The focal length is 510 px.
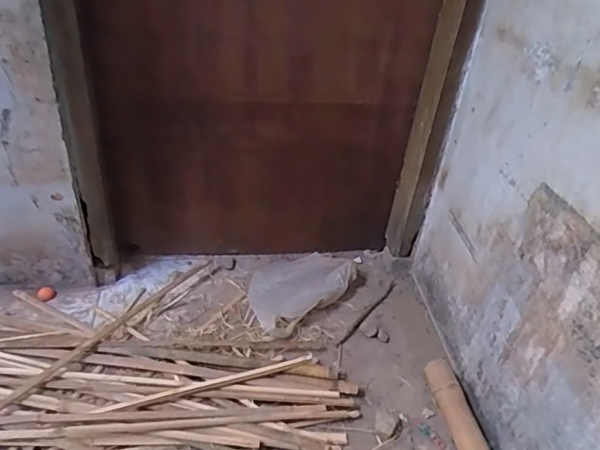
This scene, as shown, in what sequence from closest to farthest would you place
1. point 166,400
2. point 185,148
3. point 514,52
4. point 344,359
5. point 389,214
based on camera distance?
point 514,52, point 166,400, point 344,359, point 185,148, point 389,214

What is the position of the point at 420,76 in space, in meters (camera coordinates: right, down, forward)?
(0.325, -0.401, 1.371)

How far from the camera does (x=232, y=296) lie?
1.50 m

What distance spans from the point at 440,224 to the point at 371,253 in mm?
347

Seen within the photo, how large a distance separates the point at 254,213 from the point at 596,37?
3.401 ft

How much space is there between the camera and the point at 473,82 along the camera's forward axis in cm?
122.0

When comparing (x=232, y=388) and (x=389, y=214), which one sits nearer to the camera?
(x=232, y=388)

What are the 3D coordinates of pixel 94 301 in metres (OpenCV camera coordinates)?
(-0.587, 0.220, 1.491)

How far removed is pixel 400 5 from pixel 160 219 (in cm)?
96.1

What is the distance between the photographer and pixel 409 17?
4.143ft

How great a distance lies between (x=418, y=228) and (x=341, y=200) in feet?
0.83

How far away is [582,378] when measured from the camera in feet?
2.80

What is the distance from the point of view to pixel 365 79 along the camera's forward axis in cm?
135.9

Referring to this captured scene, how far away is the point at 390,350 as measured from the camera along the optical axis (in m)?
1.37

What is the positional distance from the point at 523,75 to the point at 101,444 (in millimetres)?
1151

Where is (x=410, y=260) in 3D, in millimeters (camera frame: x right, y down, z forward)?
(351, 112, 1616)

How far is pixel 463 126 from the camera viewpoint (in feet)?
4.18

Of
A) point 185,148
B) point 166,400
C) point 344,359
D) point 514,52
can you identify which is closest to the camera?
point 514,52

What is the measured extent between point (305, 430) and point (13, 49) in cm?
105.7

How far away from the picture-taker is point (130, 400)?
116.2cm

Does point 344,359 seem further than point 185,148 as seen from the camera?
No

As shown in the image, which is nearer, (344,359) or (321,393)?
(321,393)

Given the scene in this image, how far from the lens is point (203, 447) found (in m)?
1.09
